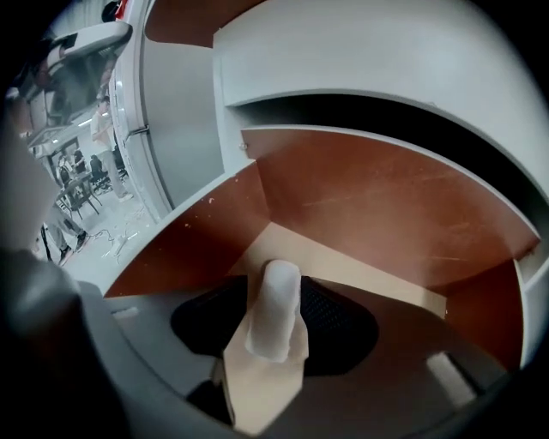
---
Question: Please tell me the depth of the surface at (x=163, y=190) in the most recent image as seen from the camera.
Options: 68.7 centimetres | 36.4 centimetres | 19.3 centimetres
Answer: 36.4 centimetres

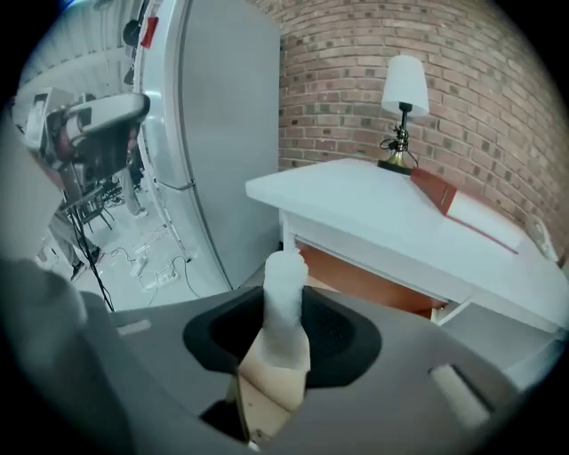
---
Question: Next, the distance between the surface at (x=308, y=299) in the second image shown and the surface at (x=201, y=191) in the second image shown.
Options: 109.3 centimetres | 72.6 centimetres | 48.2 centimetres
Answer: 48.2 centimetres

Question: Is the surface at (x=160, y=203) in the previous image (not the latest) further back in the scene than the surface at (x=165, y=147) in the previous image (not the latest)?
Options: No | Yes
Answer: Yes

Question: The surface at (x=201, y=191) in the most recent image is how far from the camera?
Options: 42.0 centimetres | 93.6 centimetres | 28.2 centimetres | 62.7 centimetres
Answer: 42.0 centimetres

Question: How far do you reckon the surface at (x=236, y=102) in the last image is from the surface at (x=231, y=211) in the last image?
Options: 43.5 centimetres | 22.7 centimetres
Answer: 43.5 centimetres

